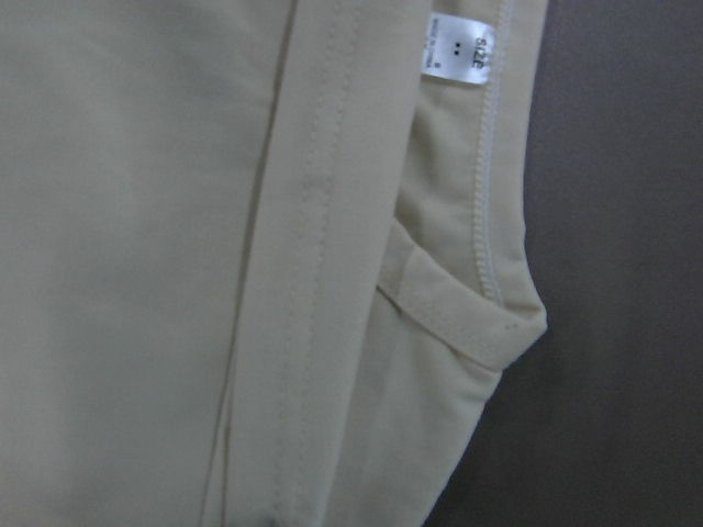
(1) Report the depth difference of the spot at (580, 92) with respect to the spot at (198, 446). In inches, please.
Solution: 1.2
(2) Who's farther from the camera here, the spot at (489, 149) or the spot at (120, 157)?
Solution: spot at (489, 149)
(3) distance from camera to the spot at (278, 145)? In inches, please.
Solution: 5.8
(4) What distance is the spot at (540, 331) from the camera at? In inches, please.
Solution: 6.0
